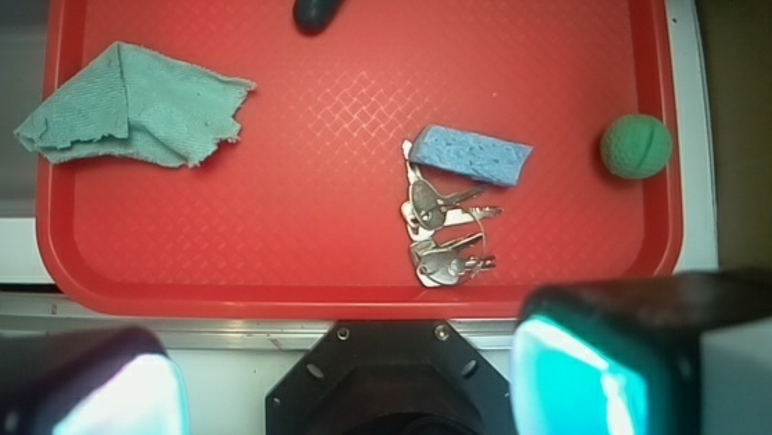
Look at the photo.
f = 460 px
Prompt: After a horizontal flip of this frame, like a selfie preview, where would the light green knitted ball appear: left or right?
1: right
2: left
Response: 2

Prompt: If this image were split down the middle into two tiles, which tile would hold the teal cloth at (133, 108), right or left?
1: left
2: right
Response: 1

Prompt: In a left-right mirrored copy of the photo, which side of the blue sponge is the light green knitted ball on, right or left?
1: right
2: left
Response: 2

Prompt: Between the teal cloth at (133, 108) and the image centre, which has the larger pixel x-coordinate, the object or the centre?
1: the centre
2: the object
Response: 1

